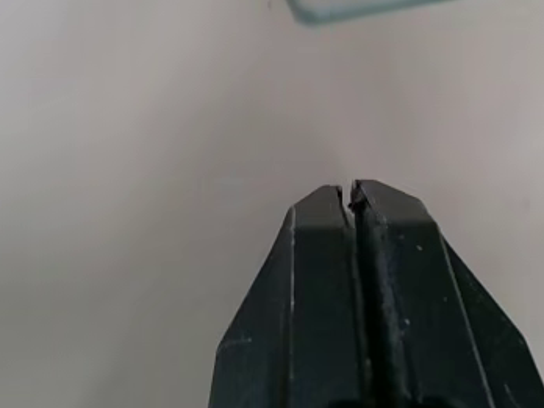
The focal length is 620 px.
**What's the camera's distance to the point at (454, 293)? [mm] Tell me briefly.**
The point at (454, 293) has a depth from the camera of 66 millimetres.

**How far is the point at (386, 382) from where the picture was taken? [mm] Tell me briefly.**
Along the camera's viewing axis, the point at (386, 382) is 62 millimetres out.

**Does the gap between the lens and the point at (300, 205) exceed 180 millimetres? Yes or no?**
No.

